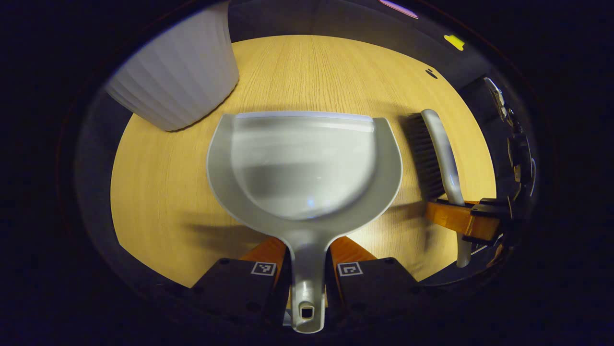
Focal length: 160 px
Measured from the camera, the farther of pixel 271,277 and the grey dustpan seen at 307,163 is the grey dustpan seen at 307,163.
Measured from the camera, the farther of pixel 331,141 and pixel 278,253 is pixel 331,141.
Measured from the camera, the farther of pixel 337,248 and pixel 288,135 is pixel 288,135.
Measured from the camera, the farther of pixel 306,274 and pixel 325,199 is pixel 325,199.
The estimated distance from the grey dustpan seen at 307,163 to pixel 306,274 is 4 inches.
